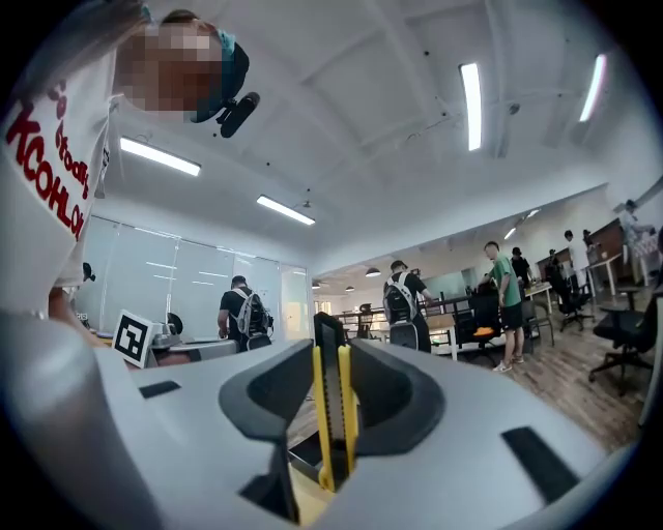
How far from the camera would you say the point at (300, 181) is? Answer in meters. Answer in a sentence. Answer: The point at (300, 181) sits about 3.01 m away.
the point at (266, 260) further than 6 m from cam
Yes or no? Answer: no
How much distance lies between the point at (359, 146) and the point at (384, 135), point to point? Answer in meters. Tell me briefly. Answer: Around 0.48 m, point to point.
